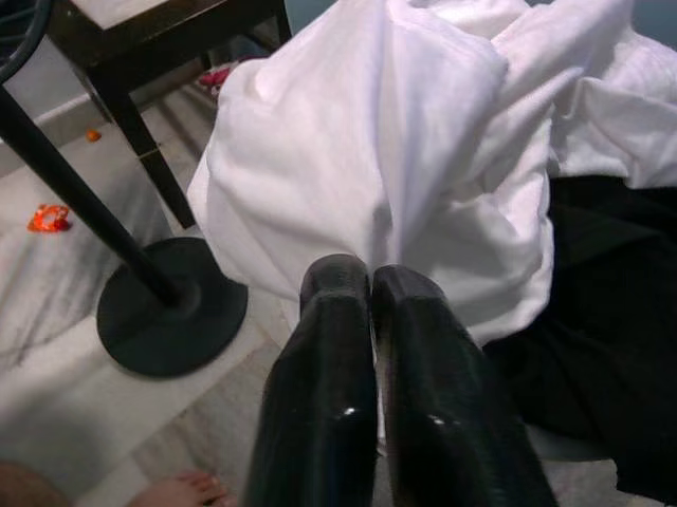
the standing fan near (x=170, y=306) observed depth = 84 cm.
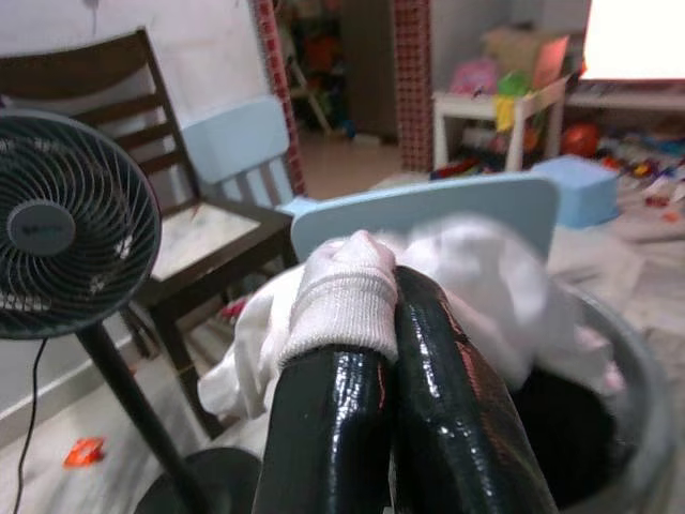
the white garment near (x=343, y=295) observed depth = 7 cm.
